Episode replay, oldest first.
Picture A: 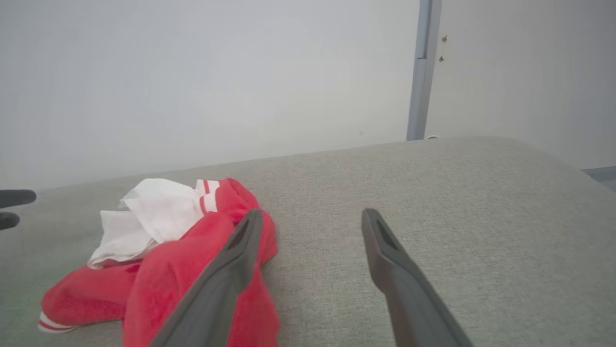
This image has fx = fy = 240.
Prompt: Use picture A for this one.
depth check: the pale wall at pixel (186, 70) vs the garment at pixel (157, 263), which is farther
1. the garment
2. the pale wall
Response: 2.

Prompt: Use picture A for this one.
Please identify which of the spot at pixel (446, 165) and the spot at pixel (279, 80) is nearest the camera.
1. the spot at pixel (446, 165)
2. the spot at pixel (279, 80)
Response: 1.

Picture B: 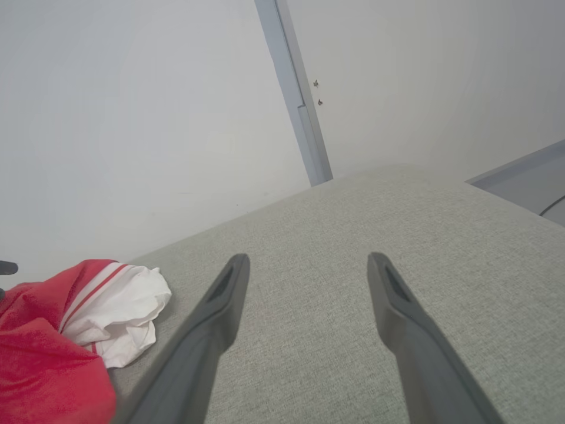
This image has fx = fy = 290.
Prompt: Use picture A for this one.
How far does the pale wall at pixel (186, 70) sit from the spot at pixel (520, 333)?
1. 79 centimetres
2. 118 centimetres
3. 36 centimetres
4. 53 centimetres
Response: 4.

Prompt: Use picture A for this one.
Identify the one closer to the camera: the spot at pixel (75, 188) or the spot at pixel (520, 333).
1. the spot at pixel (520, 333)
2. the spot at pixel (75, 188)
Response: 1.

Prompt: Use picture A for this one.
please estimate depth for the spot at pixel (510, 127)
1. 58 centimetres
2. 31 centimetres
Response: 1.

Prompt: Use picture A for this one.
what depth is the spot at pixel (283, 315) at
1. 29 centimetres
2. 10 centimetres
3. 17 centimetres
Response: 3.

